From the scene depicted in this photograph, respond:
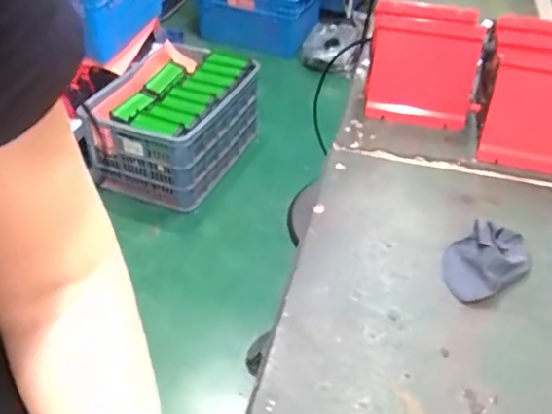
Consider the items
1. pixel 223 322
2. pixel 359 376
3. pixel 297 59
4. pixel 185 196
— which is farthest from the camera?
pixel 297 59

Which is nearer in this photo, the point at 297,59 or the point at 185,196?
the point at 185,196

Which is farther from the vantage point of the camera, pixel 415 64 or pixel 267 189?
pixel 267 189

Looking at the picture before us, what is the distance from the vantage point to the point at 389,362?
1.915 ft

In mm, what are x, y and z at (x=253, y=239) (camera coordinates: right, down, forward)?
(-67, 96, 1672)

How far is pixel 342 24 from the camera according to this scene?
7.476 ft

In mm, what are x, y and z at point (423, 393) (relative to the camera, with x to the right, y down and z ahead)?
(148, 187, 559)

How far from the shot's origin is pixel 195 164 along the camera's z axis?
1703 millimetres

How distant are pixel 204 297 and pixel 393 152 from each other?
35.18 inches

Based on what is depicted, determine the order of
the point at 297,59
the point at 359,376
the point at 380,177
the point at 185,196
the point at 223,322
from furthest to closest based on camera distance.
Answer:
the point at 297,59 → the point at 185,196 → the point at 223,322 → the point at 380,177 → the point at 359,376

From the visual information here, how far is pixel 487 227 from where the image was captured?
69.9cm

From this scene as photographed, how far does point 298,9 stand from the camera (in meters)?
2.16

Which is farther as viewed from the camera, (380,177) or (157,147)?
(157,147)

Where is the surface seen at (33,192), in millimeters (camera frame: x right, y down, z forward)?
(-116, -7, 270)

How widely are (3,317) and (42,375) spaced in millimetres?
39

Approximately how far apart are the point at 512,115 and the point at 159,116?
41.39 inches

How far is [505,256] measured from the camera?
677mm

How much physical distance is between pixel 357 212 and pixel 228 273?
91.5 centimetres

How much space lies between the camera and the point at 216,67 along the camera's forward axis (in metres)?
1.85

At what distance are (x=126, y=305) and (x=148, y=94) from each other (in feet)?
4.70

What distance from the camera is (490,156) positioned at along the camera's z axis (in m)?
0.83

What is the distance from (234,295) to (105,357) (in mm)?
1241

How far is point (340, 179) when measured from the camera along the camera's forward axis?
834 mm
